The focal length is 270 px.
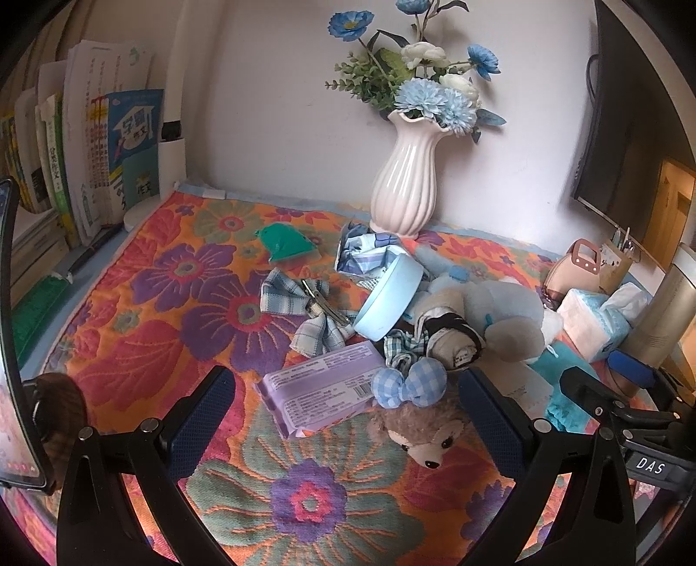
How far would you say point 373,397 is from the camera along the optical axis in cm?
14.8

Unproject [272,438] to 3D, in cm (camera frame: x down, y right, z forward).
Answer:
(8.4, -4.1, 13.1)

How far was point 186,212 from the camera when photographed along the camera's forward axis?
0.973 feet

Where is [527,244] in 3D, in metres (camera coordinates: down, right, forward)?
(-0.104, 0.413, 0.495)

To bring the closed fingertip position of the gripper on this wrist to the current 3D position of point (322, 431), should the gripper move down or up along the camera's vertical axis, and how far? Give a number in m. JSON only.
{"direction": "down", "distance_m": 0.047}

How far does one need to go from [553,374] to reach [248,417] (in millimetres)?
256

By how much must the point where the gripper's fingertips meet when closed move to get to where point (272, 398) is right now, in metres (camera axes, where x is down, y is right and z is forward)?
(0.024, -0.039, 0.004)

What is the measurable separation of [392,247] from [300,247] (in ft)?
0.306

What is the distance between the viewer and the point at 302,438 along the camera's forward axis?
135mm

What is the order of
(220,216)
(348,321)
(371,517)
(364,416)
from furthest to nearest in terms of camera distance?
(220,216)
(348,321)
(364,416)
(371,517)

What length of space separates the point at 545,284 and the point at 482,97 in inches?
13.26

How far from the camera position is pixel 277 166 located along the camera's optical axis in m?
0.409

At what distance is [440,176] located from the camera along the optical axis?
430 mm

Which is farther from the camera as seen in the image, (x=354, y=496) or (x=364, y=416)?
(x=364, y=416)

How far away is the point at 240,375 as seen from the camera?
0.160 meters

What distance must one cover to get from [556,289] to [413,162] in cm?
27.8

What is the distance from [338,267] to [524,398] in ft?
0.551

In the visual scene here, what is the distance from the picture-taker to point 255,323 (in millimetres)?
199

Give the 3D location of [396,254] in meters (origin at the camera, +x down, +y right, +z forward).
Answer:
(-0.031, 0.043, 0.223)

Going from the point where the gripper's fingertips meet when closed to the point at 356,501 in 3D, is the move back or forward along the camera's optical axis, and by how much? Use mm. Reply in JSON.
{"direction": "back", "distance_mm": 22}

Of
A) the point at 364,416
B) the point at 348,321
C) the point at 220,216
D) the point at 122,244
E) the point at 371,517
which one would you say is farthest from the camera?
the point at 220,216

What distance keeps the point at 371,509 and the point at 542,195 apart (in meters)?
0.633

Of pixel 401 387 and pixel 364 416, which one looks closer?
pixel 401 387

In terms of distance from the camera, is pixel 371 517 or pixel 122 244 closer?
pixel 371 517

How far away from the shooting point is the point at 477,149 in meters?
0.396

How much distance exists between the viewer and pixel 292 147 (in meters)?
0.392

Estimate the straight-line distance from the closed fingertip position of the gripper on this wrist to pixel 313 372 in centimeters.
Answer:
3.0
